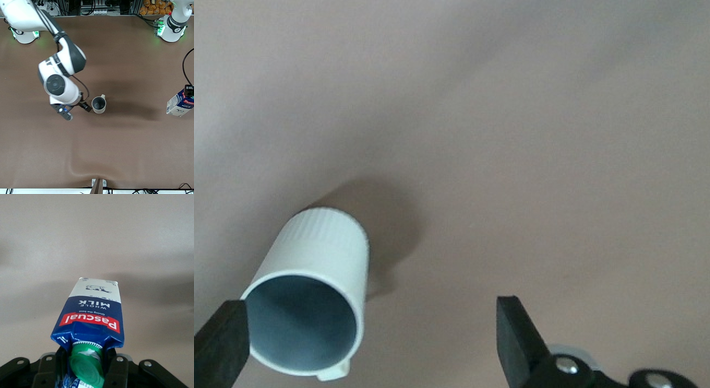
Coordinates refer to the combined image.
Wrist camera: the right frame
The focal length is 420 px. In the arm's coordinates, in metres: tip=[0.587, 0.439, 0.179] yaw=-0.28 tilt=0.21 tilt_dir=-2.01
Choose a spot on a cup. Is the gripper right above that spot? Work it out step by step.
Cup: pixel (314, 294)
Spot straight below the gripper: (393, 155)
Gap right in the image ≈ -0.061 m
Gap up in the image ≈ -0.097 m
Image right, in the arm's axes = (cos(yaw), sin(yaw)) = (cos(-0.28), sin(-0.28)) = (0.961, -0.276)
Image up, in the arm's axes = (-sin(yaw), cos(yaw)) = (0.276, 0.961)
Move = gap right × image right + gap up × image up = -0.061 × (0.961, -0.276) + (-0.097) × (0.276, 0.961) = (-0.085, -0.076) m
New position = tip + move = (0.587, 0.439) + (-0.085, -0.076) = (0.502, 0.363) m
Length of the move = √((-0.085)² + (-0.076)²) = 0.114 m
Lined up (within 0.02 m)? 0.114 ≥ 0.02, so no
